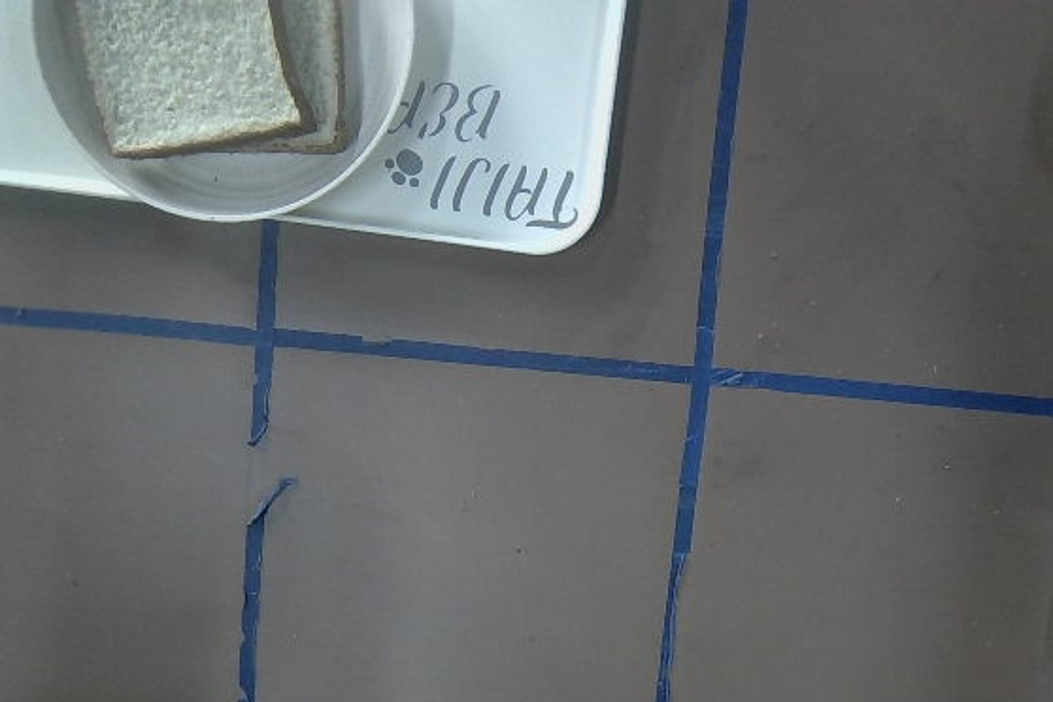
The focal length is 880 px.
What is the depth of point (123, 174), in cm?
45.6
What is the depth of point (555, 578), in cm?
50.2
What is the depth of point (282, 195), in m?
0.468
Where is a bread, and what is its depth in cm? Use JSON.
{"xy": [185, 74], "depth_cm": 43.9}
